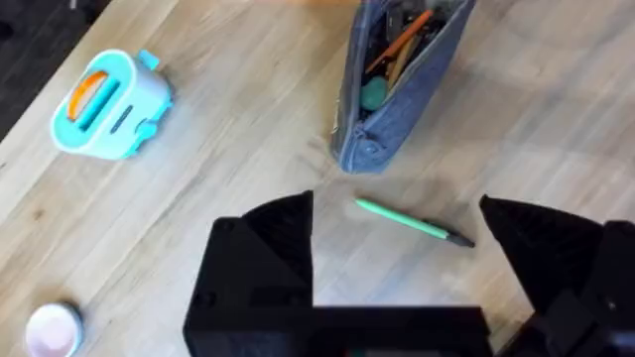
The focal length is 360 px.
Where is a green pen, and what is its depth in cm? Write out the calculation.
Position in the image: (412, 222)
Endpoints: (354, 201), (474, 245)
Span in the image = √((474 − 354)² + (245 − 201)²) = 128 px
Actual span ≈ 15.0 cm
Depth = focal length × actual span / span in the image = 360 × 15.0 / 128 = 42.2 cm
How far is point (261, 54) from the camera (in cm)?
49.0
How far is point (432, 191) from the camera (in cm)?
44.2
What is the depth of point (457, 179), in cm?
43.8
